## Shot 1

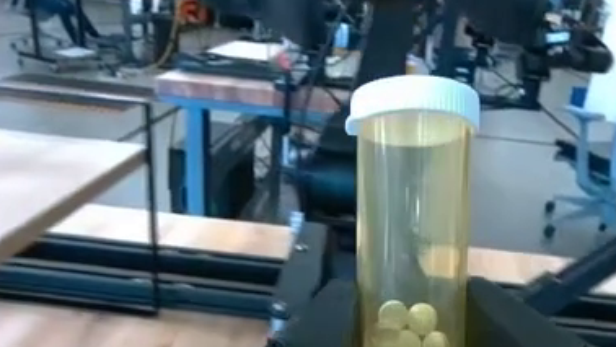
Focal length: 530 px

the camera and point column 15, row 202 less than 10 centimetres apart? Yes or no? no
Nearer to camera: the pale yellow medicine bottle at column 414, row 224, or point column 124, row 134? Closer: the pale yellow medicine bottle at column 414, row 224
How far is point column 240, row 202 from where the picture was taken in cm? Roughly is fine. Roughly 213 centimetres.
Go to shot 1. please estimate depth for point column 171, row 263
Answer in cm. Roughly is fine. The depth is 49 centimetres.
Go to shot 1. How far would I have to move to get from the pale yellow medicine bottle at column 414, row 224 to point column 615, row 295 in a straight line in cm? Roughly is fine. It comes to 46 centimetres.
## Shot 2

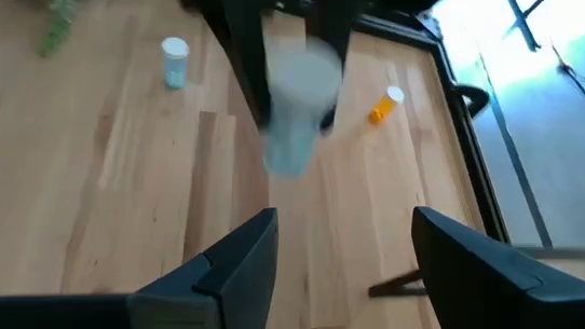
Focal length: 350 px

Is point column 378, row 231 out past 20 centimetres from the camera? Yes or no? yes
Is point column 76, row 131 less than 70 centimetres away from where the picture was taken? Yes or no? yes
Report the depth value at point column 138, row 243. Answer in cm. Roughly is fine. Roughly 35 centimetres from the viewpoint.
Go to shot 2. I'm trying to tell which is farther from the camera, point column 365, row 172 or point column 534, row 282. Point column 365, row 172 is more distant.
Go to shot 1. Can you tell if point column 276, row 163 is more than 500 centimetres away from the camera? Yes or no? no
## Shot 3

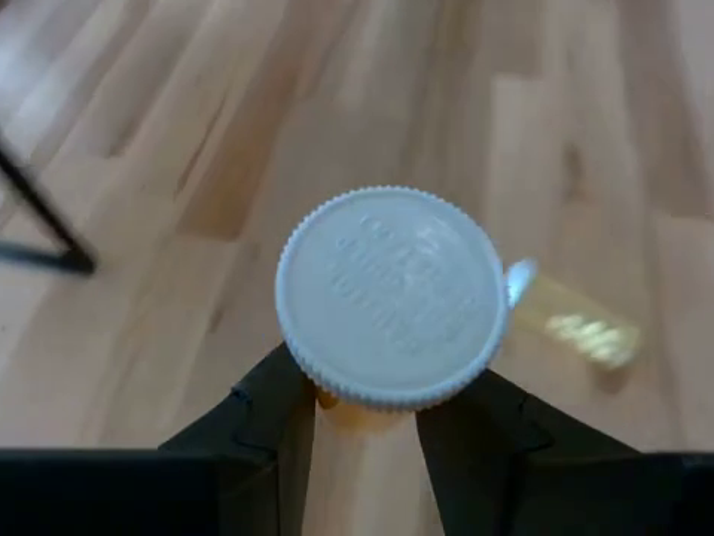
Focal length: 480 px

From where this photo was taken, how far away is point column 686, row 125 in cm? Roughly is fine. Estimated at 32 centimetres.
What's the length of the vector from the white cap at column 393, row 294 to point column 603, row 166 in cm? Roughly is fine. Approximately 29 centimetres.
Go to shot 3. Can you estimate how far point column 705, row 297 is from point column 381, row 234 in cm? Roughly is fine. Roughly 26 centimetres.
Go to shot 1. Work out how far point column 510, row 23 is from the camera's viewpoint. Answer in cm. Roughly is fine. Approximately 16 centimetres.
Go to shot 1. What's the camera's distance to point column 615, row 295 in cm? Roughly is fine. Looks like 46 centimetres.
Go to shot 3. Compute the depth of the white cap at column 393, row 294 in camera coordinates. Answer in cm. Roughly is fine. Somewhere near 7 centimetres.
